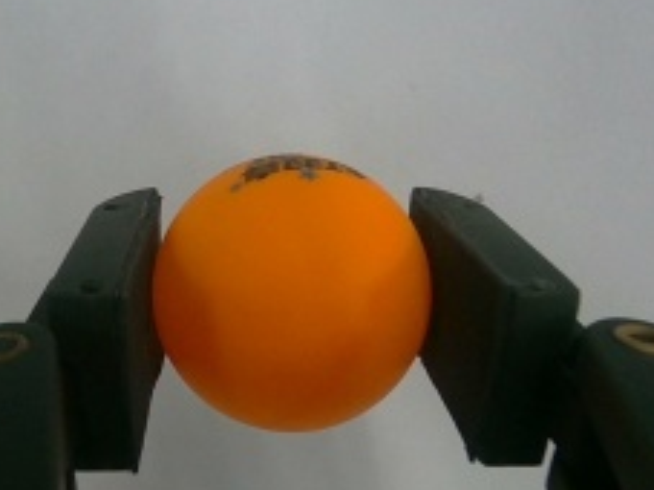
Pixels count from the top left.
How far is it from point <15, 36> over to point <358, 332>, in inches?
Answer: 5.4 inches
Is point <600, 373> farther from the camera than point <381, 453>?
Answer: no
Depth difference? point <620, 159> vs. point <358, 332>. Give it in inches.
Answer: 3.6 inches
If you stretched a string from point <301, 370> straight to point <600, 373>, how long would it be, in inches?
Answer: 1.4 inches
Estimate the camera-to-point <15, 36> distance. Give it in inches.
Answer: 6.5 inches
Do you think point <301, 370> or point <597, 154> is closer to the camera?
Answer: point <301, 370>
